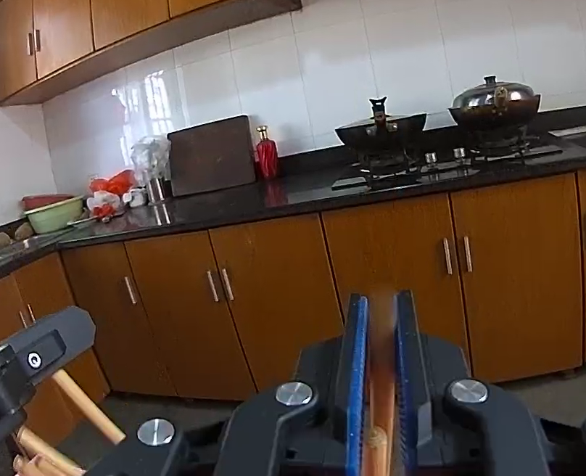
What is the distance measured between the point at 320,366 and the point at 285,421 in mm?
21

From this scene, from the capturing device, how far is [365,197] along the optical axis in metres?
1.247

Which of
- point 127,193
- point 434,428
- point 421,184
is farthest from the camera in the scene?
point 127,193

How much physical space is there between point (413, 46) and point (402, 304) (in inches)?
68.33

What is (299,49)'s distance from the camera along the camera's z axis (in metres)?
1.746

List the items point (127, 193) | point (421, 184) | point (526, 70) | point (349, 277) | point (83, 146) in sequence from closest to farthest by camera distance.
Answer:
point (421, 184), point (349, 277), point (526, 70), point (127, 193), point (83, 146)

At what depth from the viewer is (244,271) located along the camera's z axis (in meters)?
1.436

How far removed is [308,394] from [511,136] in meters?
1.456

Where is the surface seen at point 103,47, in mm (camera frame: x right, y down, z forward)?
(-817, -744, 1615)

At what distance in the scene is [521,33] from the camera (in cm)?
145.4

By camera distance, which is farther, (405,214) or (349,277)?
(349,277)

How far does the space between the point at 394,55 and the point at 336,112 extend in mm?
332

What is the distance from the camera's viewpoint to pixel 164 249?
1509mm

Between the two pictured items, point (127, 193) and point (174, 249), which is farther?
point (127, 193)

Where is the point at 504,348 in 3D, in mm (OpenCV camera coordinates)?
(652, 366, 1278)

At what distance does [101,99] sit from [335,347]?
7.790 ft

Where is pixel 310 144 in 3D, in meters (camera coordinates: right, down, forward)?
(0.070, -0.388, 1.835)

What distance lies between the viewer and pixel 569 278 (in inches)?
45.18

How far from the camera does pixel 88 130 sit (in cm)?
219.4

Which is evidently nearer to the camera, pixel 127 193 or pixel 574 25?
pixel 574 25

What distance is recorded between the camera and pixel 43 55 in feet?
5.668

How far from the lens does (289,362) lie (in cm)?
150.0

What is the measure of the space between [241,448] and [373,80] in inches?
70.01
